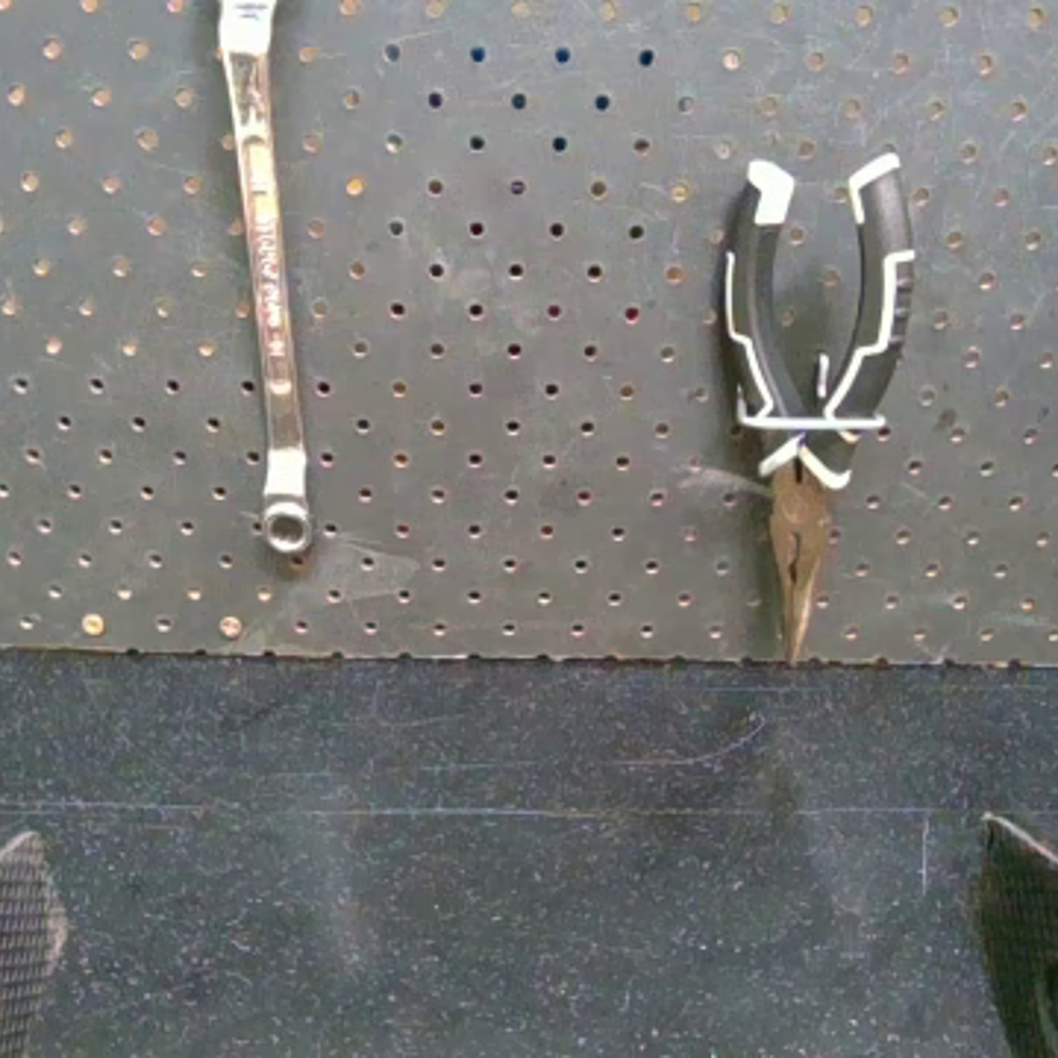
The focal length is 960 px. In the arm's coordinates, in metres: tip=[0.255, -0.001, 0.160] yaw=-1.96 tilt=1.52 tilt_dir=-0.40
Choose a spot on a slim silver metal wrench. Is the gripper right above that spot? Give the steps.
Slim silver metal wrench: at (268, 265)
Going straight down, the gripper lands: below the image
Gap right in the image ~ -0.086 m
Gap up in the image ~ 0.238 m
Image right, in the arm's axes = (cos(yaw), sin(yaw)) = (cos(-1.96), sin(-1.96)) = (-0.379, -0.925)
Image up, in the arm's axes = (-sin(yaw), cos(yaw)) = (0.925, -0.379)
Move = gap right * image right + gap up * image up = -0.086 * (-0.379, -0.925) + 0.238 * (0.925, -0.379) = (0.253, -0.011) m
New position = tip + move = (0.255, -0.001) + (0.253, -0.011) = (0.508, -0.012) m
Length of the move = sqrt(0.253**2 + (-0.011)**2) = 0.253 m
Lined up (within 0.02 m)? 0.253 >= 0.02, so no
